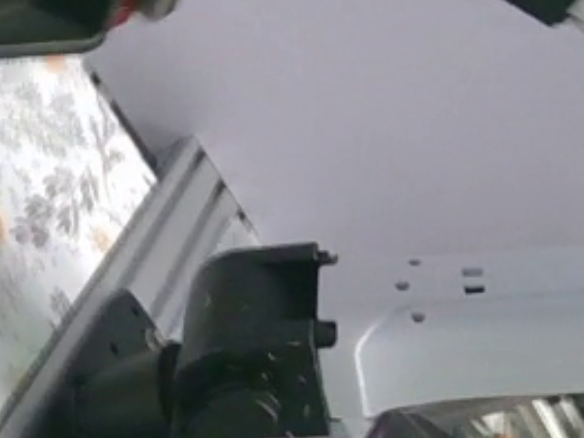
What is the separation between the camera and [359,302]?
42.0 cm

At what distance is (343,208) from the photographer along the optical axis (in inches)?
30.49

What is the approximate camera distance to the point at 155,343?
0.57 m

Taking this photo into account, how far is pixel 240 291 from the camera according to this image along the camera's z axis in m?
0.44

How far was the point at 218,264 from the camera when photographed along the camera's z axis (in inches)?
17.87

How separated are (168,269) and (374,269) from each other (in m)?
0.23

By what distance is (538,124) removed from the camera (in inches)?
28.41

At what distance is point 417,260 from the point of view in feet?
1.43

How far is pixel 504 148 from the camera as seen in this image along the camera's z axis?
0.73m

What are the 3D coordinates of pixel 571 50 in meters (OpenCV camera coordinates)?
(0.185, -0.112, 0.694)

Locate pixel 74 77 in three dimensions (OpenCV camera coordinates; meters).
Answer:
(-0.146, -0.094, 0.638)

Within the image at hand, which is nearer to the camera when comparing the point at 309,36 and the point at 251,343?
the point at 251,343

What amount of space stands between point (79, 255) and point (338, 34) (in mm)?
266

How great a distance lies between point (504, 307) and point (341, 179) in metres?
0.37

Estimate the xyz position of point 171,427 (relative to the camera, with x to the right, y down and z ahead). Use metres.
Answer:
(-0.057, 0.099, 0.443)

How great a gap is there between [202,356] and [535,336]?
0.450ft

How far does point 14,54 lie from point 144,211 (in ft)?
1.43

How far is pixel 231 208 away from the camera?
2.499ft

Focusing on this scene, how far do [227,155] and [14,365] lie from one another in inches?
13.10
